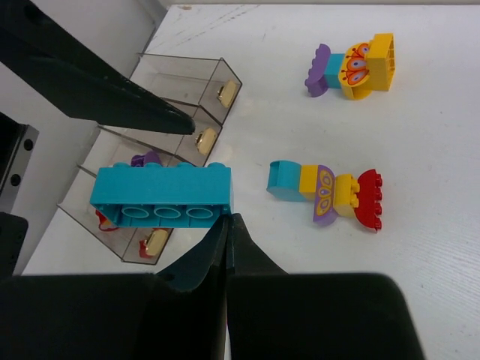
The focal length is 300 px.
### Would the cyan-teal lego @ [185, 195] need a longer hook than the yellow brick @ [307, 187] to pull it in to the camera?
no

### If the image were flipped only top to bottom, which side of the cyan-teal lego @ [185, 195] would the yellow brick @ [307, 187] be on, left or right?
right

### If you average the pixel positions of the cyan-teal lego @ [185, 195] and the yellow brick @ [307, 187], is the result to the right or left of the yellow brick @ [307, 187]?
left

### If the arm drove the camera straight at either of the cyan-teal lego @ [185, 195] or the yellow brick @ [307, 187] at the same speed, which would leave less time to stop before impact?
the cyan-teal lego

